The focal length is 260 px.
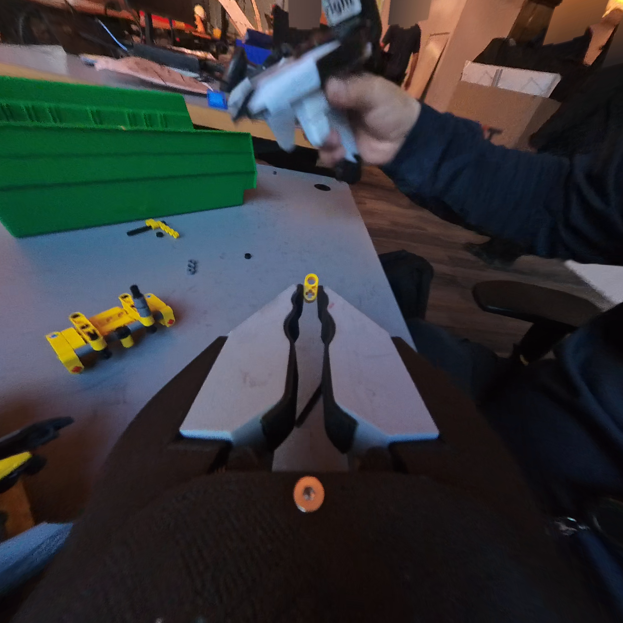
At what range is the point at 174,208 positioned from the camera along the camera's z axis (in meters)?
0.351

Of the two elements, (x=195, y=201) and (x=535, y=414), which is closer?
(x=535, y=414)

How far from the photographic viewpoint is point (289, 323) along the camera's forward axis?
0.338 ft

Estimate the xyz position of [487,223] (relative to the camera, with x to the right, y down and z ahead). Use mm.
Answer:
(230, -114, 341)

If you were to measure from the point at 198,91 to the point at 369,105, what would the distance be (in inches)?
19.55

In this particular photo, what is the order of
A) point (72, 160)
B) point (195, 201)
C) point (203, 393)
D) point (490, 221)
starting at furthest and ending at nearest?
point (195, 201), point (490, 221), point (72, 160), point (203, 393)

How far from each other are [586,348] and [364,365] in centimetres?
30.5

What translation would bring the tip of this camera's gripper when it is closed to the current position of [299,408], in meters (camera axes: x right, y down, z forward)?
(-0.009, 0.088, 0.045)

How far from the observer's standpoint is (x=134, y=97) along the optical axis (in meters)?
0.401

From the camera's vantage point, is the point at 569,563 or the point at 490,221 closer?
the point at 569,563

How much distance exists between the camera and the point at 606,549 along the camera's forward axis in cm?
18.7

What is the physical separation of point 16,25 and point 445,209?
1.245m

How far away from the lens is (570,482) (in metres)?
0.218

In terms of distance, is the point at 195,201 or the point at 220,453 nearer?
the point at 220,453

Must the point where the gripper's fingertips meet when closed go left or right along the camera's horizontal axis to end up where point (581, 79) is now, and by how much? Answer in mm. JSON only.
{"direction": "right", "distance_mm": 1740}

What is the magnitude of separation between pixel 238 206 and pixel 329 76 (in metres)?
0.241

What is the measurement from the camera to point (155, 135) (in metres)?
0.282

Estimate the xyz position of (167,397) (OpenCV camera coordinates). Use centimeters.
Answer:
(-4.0, 2.4, 7.3)

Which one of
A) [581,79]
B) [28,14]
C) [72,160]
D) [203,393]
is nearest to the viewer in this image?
[203,393]

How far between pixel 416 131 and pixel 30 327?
0.399 meters

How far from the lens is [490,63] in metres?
2.116

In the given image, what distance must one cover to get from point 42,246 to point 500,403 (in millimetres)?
533

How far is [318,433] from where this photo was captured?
18.6 centimetres

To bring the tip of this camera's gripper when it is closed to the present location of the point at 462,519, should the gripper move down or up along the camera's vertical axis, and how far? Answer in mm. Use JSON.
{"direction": "down", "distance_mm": 52}

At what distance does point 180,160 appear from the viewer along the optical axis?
12.43 inches

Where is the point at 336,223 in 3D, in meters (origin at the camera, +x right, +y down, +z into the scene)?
(0.042, -0.146, 0.434)

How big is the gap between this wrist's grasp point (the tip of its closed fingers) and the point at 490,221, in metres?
0.313
